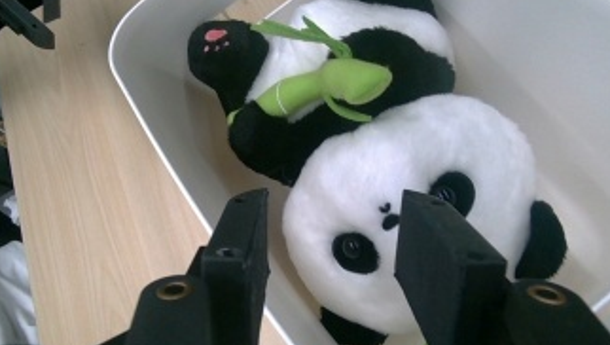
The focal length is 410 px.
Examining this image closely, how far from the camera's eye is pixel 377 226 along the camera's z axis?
188 mm

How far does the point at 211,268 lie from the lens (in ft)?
0.23

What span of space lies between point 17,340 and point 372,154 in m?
0.40

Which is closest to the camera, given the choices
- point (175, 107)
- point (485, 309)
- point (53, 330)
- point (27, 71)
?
point (485, 309)

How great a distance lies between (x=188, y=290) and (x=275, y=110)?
0.17 m

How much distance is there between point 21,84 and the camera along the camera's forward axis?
0.45 metres

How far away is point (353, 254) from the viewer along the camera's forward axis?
0.655ft

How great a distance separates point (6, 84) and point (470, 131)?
1.615 ft

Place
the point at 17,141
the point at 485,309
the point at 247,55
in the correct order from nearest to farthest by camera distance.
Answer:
the point at 485,309
the point at 247,55
the point at 17,141

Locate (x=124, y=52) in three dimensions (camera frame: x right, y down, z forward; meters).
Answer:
(-0.101, -0.067, 0.228)

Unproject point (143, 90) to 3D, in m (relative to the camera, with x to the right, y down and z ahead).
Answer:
(-0.091, -0.046, 0.229)

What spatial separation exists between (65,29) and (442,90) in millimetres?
447

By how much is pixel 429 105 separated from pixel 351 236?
73 millimetres

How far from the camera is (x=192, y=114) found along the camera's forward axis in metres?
0.28

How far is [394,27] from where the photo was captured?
22.7 centimetres

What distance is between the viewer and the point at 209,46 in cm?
23.8

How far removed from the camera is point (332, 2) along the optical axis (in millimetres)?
239

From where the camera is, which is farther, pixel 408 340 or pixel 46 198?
pixel 46 198

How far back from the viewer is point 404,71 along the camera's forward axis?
210mm

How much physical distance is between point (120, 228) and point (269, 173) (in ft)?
0.59

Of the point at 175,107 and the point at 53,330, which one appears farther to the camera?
the point at 53,330

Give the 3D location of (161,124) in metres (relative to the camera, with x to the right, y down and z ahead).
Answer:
(-0.077, -0.026, 0.222)

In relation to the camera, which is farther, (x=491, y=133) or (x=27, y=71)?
(x=27, y=71)
